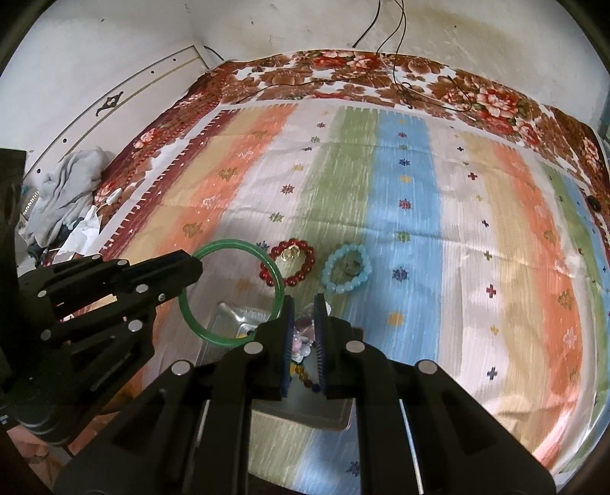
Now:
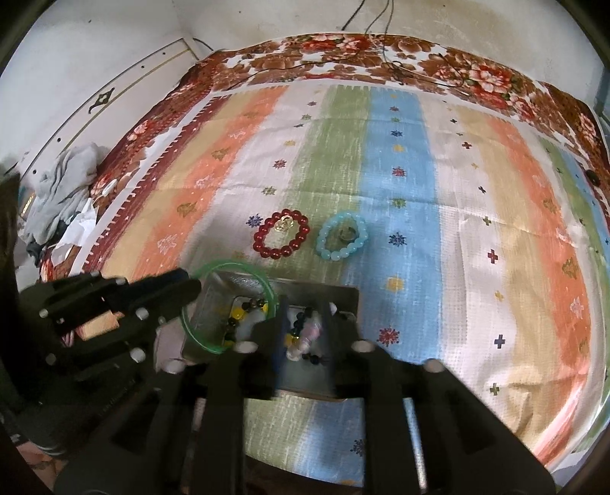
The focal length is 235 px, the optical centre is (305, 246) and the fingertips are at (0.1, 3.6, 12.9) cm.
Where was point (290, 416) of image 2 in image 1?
[290, 439]
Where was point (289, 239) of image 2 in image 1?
[295, 269]
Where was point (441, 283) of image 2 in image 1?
[440, 318]
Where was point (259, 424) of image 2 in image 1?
[261, 446]
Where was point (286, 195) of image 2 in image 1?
[293, 223]
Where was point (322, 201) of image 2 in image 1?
[329, 232]
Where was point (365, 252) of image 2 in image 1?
[369, 287]
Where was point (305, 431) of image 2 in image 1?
[304, 453]
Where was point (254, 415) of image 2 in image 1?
[255, 436]
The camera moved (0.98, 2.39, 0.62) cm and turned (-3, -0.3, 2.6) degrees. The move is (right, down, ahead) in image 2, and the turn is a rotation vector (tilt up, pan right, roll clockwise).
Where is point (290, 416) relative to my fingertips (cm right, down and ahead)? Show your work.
Match in image 1: (290, 439)
Lens distortion: too large to triangulate
Depth by eye ≈ 18.5 cm
Right of the camera ≈ -1.4 cm
Down from the camera ≈ 16.7 cm
From the fingertips = (right, down, depth) - fingertips = (-1.4, 16.7, 18.5) - (0.1, 3.6, 12.9) = (-1.5, 13.1, 5.6) cm
Is that point where the fingertips would close? no
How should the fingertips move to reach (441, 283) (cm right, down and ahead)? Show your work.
Match in image 1: (440, 318)
Lens distortion: too large to triangulate
Depth by eye ≈ 23.3 cm
Right of the camera ≈ 15.6 cm
Down from the camera ≈ 4.2 cm
From the fingertips = (right, down, depth) - fingertips = (15.6, 4.2, 23.3) - (0.1, 3.6, 12.9) = (15.5, 0.6, 10.4) cm
Is that point where the fingertips would close? no
